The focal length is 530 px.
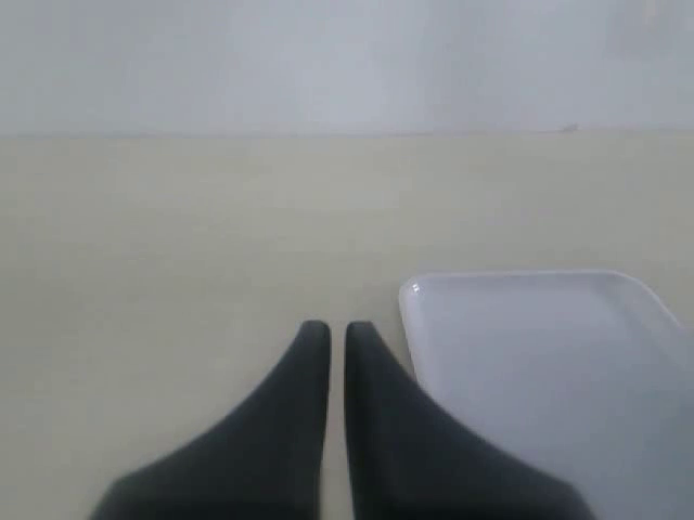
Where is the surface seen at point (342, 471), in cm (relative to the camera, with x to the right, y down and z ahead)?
(-0.1, 12.4, 28.3)

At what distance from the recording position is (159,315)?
377mm

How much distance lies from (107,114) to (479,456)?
24.55 inches

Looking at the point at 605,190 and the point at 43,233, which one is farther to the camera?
the point at 605,190

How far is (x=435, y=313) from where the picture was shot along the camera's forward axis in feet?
1.26

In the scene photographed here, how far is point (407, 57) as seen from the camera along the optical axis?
58.8 cm

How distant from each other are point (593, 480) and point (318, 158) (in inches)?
16.02

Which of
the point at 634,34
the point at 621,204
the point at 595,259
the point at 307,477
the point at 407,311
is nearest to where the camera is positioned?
the point at 307,477

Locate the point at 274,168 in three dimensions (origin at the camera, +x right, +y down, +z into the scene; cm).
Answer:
(-7.4, -7.2, 56.7)

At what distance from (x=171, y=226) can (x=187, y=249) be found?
4.0 centimetres

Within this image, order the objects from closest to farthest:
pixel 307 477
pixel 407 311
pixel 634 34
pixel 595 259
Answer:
1. pixel 307 477
2. pixel 407 311
3. pixel 595 259
4. pixel 634 34

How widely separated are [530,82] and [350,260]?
339 mm

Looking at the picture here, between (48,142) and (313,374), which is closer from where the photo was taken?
(313,374)

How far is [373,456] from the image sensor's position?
0.06 meters

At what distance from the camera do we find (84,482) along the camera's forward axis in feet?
0.90

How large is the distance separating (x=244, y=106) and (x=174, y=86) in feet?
0.25

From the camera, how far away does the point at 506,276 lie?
1.350ft

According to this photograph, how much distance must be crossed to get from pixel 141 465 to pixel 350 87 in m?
0.45

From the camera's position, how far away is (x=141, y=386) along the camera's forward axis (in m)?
0.33

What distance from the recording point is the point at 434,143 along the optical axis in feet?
2.06

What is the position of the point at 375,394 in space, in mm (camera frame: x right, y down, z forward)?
(5, 25, 83)

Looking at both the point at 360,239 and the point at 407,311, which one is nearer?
the point at 407,311

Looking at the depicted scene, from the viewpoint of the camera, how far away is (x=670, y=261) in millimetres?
443
